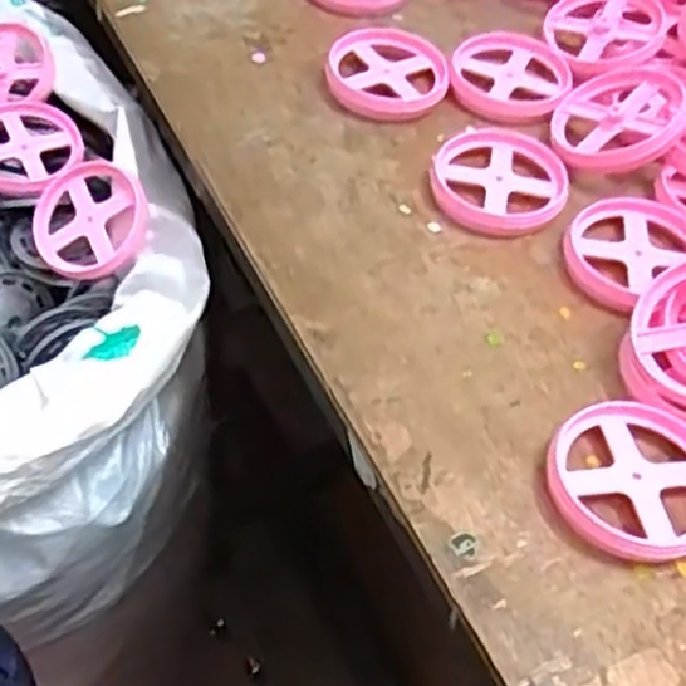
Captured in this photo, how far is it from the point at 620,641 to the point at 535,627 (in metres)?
0.029

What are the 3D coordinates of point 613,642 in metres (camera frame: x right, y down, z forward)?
(0.092, 0.102, 0.309)

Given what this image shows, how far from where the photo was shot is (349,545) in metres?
1.010

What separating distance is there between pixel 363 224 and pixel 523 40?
16.7 centimetres

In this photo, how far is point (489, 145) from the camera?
46.2 cm

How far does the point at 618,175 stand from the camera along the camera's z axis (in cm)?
46.3

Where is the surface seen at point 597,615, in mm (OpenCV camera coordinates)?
(88, 95, 315)

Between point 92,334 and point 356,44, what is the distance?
0.217 metres

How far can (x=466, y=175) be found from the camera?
449mm

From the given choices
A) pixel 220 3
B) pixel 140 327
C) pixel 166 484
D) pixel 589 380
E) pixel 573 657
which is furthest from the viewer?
pixel 220 3

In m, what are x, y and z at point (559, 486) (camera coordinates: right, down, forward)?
(0.080, 0.053, 0.337)

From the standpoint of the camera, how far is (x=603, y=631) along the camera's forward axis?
0.311 m

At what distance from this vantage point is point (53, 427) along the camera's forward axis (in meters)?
0.393

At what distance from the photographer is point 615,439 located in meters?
0.353

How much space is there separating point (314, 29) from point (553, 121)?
0.149m

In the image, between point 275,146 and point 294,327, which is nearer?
point 294,327

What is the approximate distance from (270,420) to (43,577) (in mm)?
601

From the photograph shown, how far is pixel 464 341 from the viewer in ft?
1.277

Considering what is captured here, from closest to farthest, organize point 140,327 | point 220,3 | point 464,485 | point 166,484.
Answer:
point 464,485 < point 140,327 < point 166,484 < point 220,3

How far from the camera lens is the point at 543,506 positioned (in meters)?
0.342

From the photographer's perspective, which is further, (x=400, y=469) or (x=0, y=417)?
(x=0, y=417)

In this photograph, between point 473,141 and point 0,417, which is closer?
point 0,417

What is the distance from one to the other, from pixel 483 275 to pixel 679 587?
0.159m
